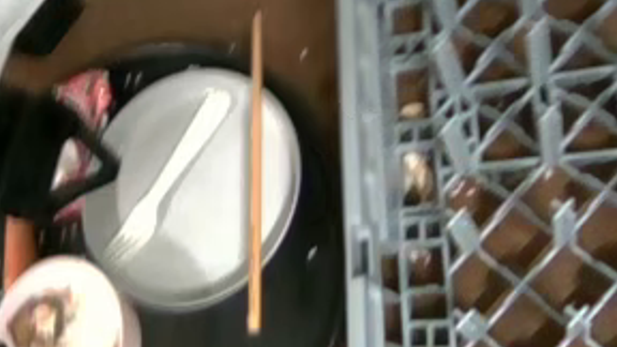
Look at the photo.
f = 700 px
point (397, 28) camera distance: 52.0 cm
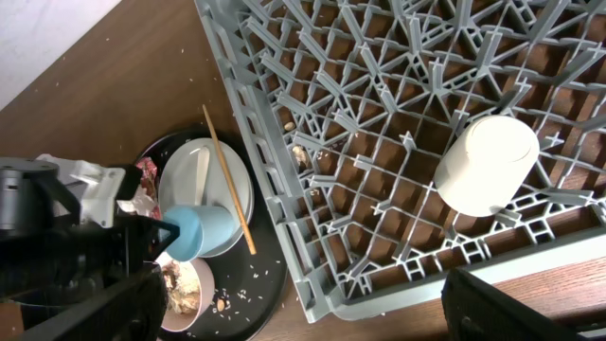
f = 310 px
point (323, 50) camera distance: 39.8 cm
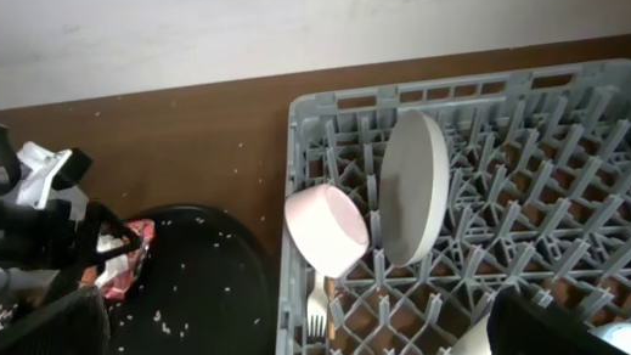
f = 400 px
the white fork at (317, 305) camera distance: 49.9 cm
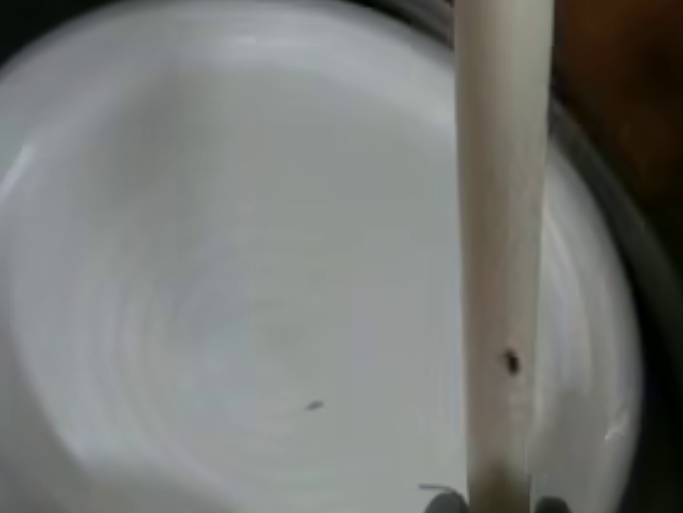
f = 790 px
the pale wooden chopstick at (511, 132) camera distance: 7.4 cm
